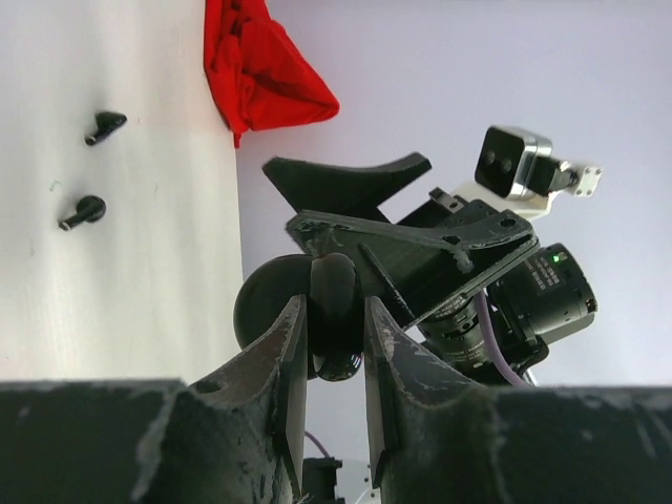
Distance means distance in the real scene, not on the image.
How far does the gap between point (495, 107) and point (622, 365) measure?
24.24 inches

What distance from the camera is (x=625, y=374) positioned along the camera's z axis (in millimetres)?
877

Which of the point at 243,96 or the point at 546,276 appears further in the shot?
the point at 243,96

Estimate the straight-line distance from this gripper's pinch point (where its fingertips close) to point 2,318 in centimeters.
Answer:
14.5

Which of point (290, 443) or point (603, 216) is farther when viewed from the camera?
point (603, 216)

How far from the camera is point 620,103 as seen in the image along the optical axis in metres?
0.800

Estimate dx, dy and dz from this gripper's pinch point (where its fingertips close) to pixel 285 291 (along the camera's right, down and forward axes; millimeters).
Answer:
(-20, -4, 10)

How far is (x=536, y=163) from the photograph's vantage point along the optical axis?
25.6 cm

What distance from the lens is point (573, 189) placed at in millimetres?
259

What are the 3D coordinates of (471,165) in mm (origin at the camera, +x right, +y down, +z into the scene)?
(251, -166, 793)

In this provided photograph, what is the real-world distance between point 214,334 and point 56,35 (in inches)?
14.96

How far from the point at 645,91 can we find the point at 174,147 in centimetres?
88.9

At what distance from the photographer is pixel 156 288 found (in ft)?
1.121

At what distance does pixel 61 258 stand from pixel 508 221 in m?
0.238

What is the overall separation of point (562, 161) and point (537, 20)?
0.685 metres

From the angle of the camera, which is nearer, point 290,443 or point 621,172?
point 290,443

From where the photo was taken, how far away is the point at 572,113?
31.31 inches

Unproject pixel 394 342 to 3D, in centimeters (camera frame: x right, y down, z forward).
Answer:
(1.3, 2.2, 10.0)

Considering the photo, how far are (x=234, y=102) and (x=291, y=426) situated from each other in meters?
0.563

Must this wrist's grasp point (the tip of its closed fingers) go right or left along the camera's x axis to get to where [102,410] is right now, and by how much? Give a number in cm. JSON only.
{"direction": "left", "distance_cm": 1.7}

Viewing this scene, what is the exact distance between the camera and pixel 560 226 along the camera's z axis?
0.824m

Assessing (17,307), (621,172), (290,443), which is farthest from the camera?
(621,172)

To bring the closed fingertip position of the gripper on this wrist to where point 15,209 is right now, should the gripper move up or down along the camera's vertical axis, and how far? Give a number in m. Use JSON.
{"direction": "up", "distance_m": 0.038}

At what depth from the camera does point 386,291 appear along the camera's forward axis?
0.694 feet

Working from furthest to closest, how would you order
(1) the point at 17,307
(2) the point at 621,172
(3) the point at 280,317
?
(2) the point at 621,172 → (1) the point at 17,307 → (3) the point at 280,317

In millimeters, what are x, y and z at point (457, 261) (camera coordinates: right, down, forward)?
(59, 6, 211)

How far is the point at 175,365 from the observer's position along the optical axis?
378mm
